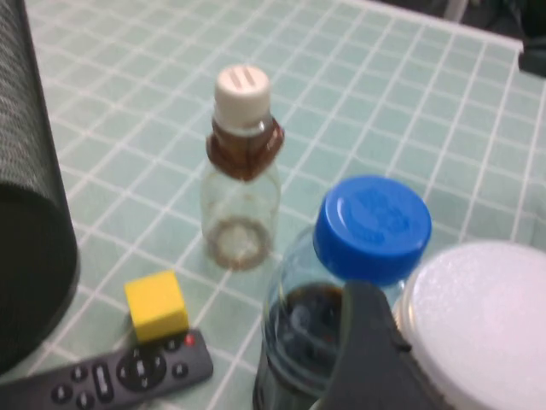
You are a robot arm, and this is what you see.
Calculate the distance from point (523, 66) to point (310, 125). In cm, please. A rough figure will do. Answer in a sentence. The straight-line distance between point (523, 66) and point (310, 125) is 19 centimeters.
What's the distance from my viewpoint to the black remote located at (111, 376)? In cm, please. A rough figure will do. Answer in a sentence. The black remote located at (111, 376) lies at roughly 33 centimeters from the camera.
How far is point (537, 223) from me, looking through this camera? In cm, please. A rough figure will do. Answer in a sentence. Measured from the camera, point (537, 223) is 45 centimeters away.
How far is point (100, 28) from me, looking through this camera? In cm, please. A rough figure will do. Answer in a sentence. From the lens, point (100, 28) is about 59 centimeters away.
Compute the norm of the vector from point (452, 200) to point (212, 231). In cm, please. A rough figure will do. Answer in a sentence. The estimated distance from point (212, 231) to point (452, 200) is 22 centimeters.
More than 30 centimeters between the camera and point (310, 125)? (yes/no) Yes.
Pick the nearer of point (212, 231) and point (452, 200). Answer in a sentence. Between point (212, 231) and point (452, 200), the one that comes first in depth is point (212, 231).
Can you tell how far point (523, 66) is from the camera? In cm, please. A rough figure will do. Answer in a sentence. Point (523, 66) appears at a camera distance of 40 centimeters.
